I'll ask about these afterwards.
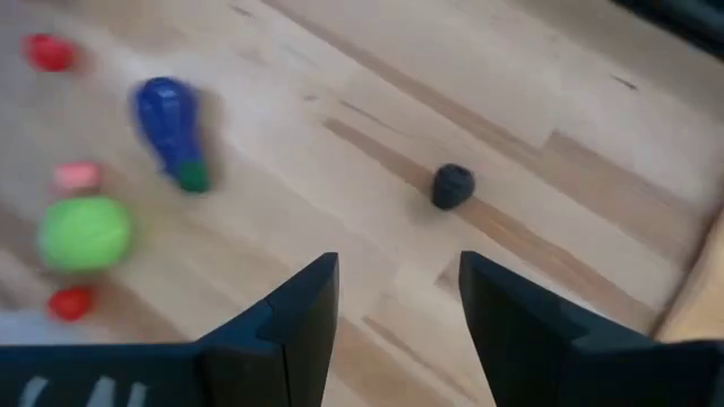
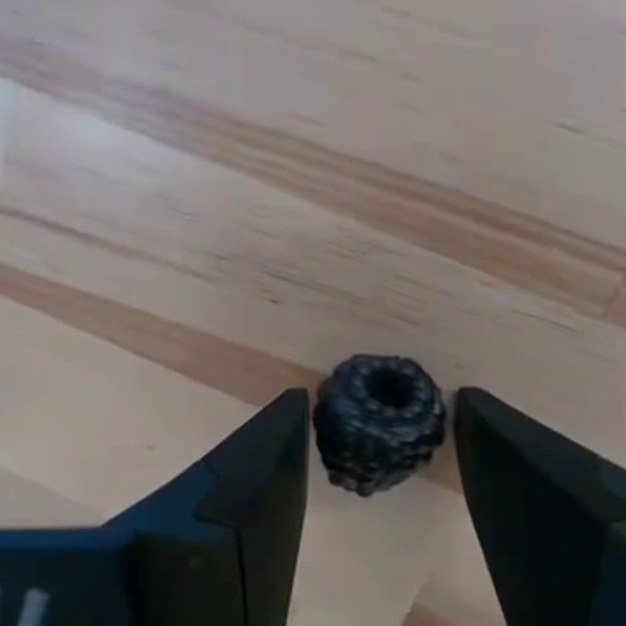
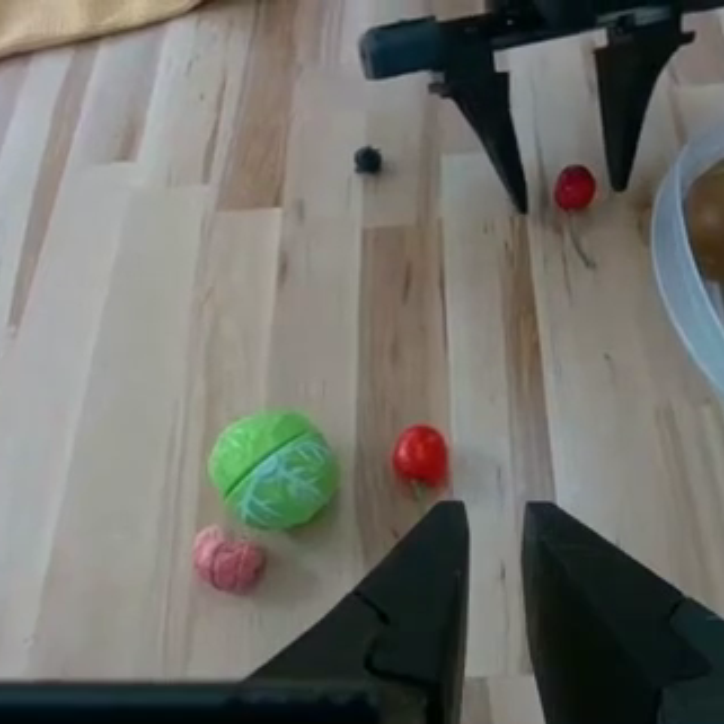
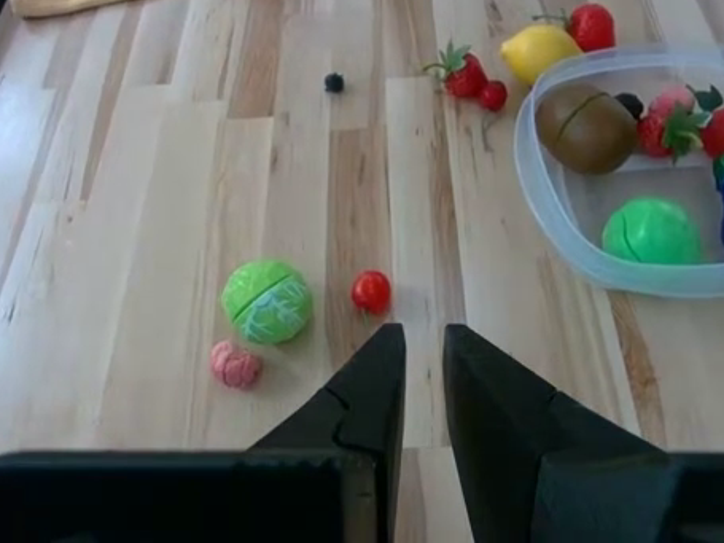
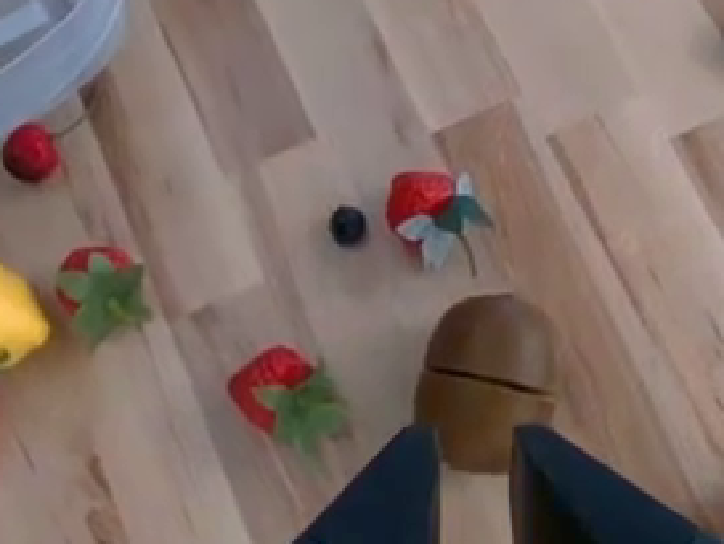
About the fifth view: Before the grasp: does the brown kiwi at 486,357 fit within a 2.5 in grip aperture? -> Yes.
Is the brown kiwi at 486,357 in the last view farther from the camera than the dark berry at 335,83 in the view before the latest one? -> No.
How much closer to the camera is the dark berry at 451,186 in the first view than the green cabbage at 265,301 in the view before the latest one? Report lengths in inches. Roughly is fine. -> 3 in.
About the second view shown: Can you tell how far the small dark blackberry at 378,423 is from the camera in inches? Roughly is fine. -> 4 in.
